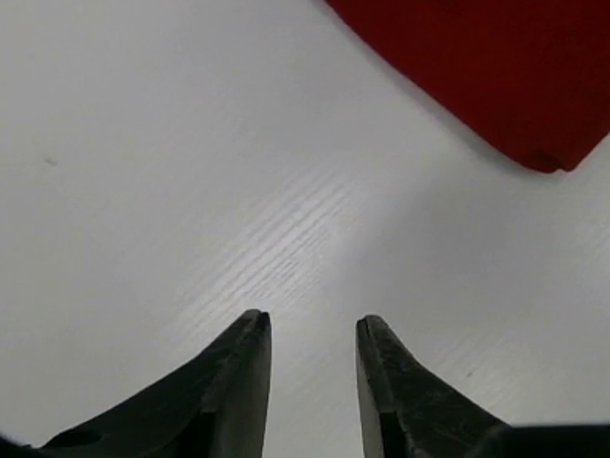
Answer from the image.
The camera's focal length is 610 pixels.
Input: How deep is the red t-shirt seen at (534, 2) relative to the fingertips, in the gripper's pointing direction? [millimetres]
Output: 165 millimetres in the pointing direction.
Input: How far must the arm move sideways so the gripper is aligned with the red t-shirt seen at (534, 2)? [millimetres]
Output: Estimate: 91 millimetres right.
